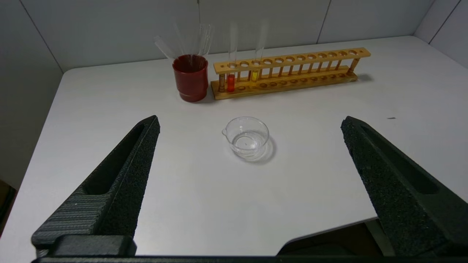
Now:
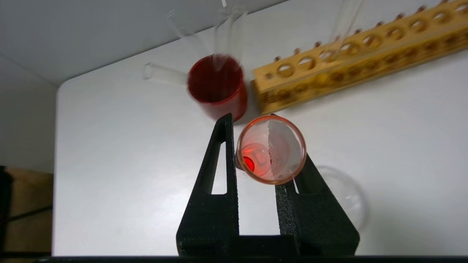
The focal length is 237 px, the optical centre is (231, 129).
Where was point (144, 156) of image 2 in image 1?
[126, 115]
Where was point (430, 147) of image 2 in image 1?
[313, 124]
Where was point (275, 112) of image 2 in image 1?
[224, 99]
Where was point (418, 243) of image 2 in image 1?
[303, 167]
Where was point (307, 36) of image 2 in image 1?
hidden
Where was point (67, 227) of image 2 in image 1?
[45, 153]
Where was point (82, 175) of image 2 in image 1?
[70, 122]
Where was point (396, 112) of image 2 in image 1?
[295, 107]
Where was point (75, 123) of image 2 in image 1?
[73, 92]
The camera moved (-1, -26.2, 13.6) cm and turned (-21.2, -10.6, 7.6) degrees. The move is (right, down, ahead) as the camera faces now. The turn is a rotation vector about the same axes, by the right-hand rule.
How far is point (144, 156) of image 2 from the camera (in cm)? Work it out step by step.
Same point in image 1: (126, 115)
Lens distortion: small
Corrected for the turn = (126, 115) rotated by (21.2, 10.6, -7.6) degrees = (162, 37)
Disparity in y = 37 - 156 = -119 px
Pixels from centre = 37 - 129 = -92 px
Depth = (focal length × move down - pixels from centre × move ahead) / disparity = (237 × (-26.2) - (-92) × 13.6) / (-119) = (-6209.4 - (-1251.2)) / (-119) = -4958.2 / (-119) = 41.7 cm
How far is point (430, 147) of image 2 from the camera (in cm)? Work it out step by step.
Same point in image 1: (313, 124)
Lens distortion: small
Corrected for the turn = (313, 124) rotated by (21.2, 10.6, -7.6) degrees = (369, 9)
Disparity in y = 9 - 147 = -138 px
Pixels from centre = 9 - 129 = -120 px
Depth = (focal length × move down - pixels from centre × move ahead) / disparity = (237 × (-26.2) - (-120) × 13.6) / (-138) = (-6209.4 - (-1632)) / (-138) = -4577.4 / (-138) = 33.2 cm
